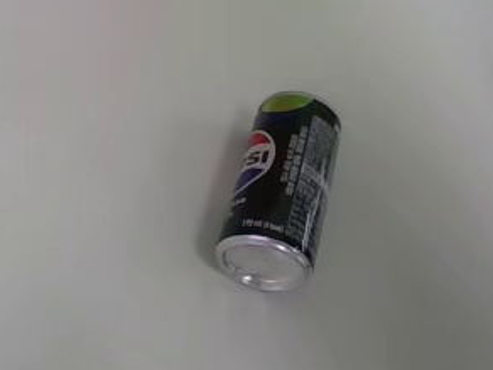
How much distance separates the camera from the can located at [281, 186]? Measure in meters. Around 0.345 m.
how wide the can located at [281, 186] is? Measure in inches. Somewhere near 2.0 in.
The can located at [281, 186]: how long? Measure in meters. 0.113 m, roughly.
